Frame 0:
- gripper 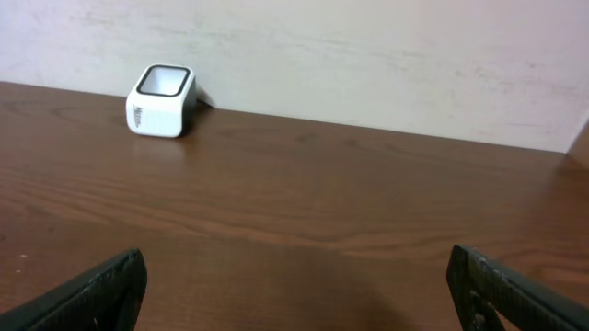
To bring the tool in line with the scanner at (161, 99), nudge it left.
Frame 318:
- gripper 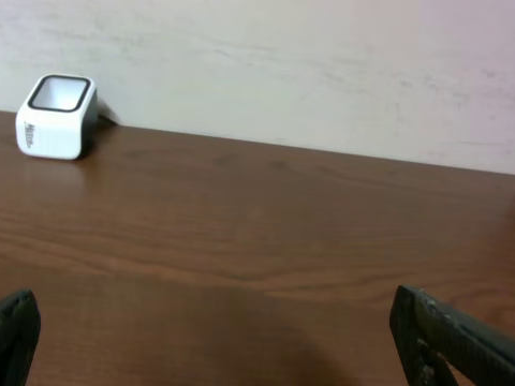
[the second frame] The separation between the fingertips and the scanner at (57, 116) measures 0.430 m.
